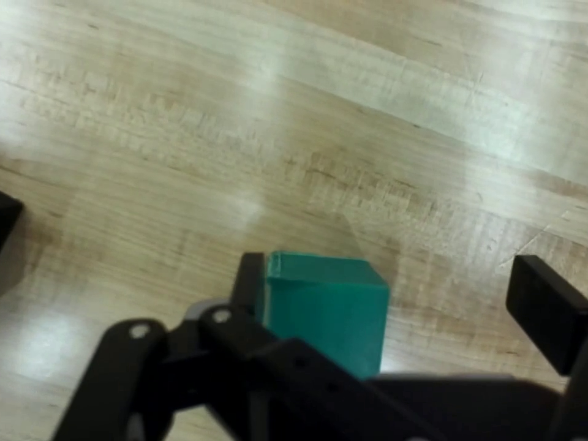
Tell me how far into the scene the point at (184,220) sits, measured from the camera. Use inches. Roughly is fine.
8 in.
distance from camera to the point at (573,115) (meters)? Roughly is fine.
0.20 m.
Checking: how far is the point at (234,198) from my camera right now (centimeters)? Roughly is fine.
20 cm.
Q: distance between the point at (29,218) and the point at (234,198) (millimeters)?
91 mm.
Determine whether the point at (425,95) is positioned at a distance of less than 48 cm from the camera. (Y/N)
Y.
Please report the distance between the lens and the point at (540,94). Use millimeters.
203 mm.
